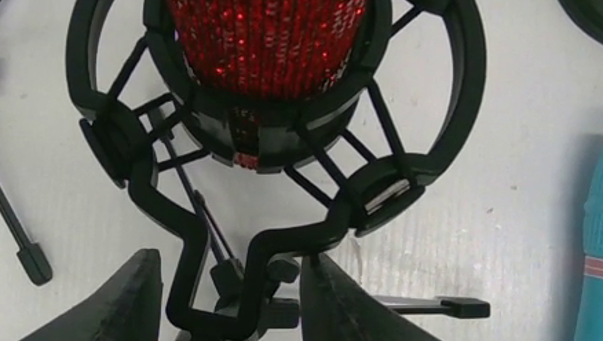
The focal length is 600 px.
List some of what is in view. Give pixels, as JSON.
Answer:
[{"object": "mount", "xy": [84, 28]}]

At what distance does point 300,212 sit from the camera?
0.31 m

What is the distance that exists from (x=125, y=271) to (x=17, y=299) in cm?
22.6

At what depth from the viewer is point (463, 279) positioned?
0.31 metres

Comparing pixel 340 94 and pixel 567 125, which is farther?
pixel 567 125

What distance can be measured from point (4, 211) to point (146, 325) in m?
0.22

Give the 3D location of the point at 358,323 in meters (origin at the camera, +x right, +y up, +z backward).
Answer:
(0.009, -0.024, -0.095)

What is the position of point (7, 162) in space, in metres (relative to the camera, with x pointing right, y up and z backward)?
(-0.162, 0.004, -0.311)

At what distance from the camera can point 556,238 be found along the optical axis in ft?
1.02

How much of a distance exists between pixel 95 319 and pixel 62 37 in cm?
26.6

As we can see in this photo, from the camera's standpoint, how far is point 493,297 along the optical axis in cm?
30.8

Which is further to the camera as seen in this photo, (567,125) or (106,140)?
(567,125)

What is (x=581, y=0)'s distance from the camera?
314 mm

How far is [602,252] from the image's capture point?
0.930ft

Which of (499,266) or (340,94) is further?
(499,266)

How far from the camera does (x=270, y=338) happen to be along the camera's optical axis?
0.30 meters

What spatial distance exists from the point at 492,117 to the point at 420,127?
3.6cm

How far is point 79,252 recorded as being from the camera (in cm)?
30.8
